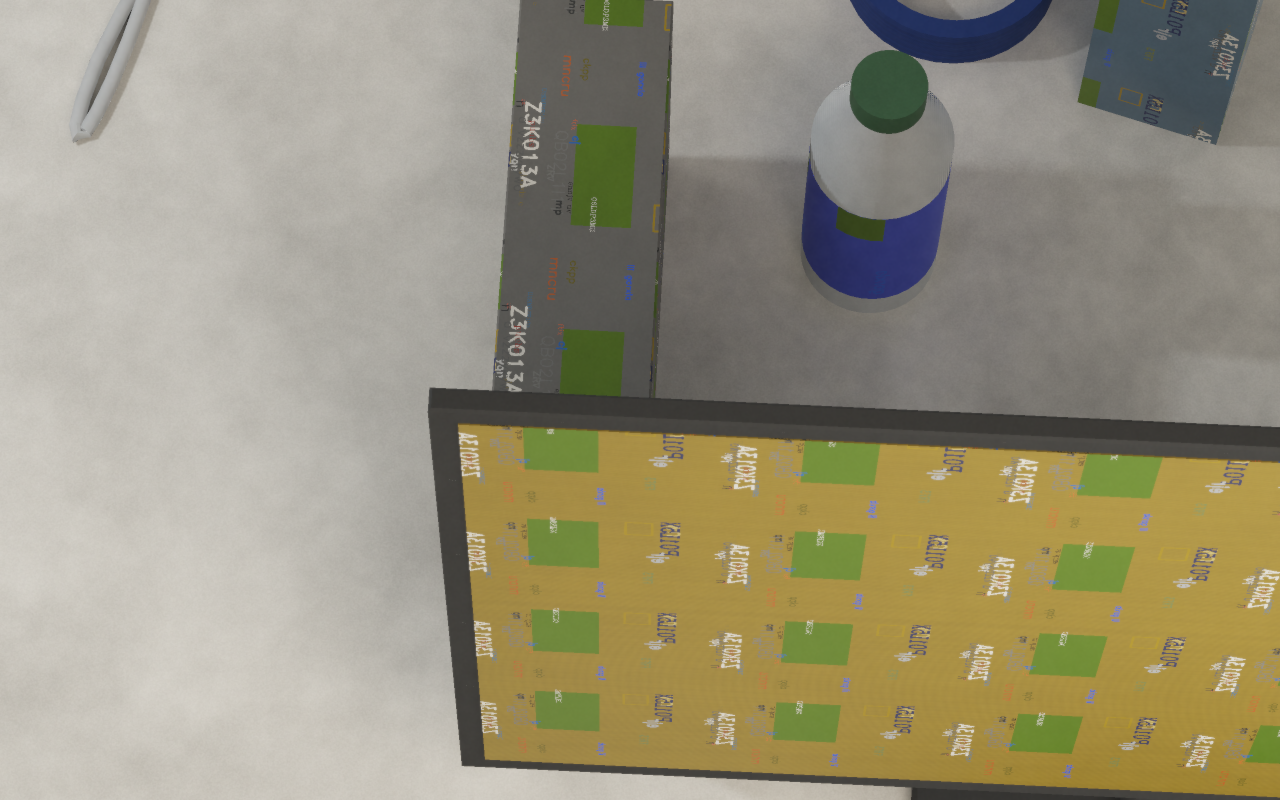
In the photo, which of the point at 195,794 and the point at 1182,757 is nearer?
the point at 1182,757

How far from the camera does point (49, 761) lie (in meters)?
1.820

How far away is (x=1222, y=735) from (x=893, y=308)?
0.334 m

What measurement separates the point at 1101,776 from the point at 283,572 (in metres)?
0.369

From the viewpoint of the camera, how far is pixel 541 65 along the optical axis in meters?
1.776

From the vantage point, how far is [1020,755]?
1.652 meters

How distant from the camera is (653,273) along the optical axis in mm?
1743

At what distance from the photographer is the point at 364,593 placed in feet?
6.062

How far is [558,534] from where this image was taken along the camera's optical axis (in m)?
1.464

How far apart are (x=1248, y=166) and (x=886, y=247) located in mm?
185

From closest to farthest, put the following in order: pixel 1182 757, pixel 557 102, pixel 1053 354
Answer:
pixel 1182 757, pixel 557 102, pixel 1053 354

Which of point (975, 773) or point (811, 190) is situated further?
point (811, 190)

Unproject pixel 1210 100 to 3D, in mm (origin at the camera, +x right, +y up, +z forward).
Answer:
(238, 125, 1892)

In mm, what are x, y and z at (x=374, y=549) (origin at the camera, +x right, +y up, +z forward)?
(-108, -61, 1855)

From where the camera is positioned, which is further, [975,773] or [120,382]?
[120,382]

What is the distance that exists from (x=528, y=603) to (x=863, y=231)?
35.0cm

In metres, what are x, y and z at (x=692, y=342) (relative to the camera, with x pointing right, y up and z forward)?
(0.022, 0.024, 1.891)

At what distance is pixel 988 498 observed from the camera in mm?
1416

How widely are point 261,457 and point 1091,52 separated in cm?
38.3

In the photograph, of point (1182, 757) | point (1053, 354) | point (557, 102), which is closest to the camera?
point (1182, 757)

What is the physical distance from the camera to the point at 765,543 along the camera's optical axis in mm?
1462

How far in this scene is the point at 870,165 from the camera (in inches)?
70.23

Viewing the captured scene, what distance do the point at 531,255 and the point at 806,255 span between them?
18.0 centimetres
